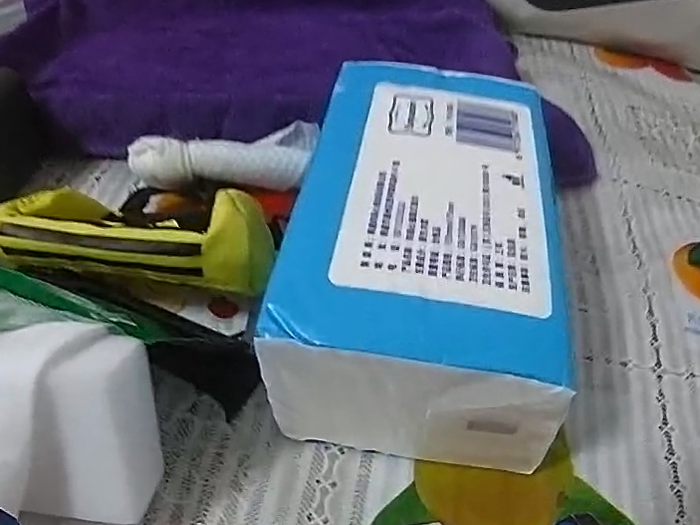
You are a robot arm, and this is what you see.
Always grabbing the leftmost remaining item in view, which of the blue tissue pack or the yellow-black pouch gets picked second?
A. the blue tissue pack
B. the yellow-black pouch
A. the blue tissue pack
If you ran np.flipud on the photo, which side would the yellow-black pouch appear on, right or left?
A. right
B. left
B. left
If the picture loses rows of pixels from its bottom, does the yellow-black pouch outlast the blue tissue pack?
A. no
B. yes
B. yes
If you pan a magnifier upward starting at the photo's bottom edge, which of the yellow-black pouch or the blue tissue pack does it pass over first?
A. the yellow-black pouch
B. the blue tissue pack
B. the blue tissue pack
